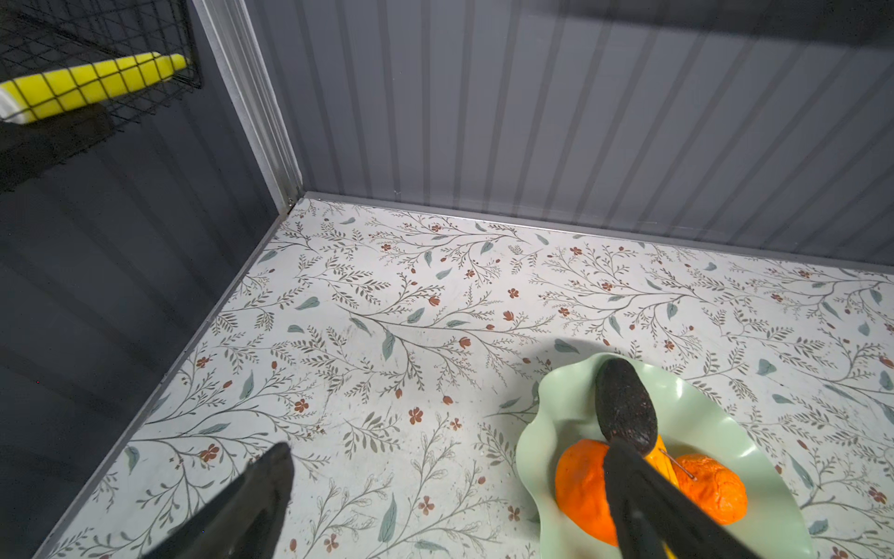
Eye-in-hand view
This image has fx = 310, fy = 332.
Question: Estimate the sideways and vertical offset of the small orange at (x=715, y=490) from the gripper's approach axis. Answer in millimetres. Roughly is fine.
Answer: right 229 millimeters, down 181 millimeters

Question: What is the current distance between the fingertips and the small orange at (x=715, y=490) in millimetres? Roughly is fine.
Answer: 308 millimeters

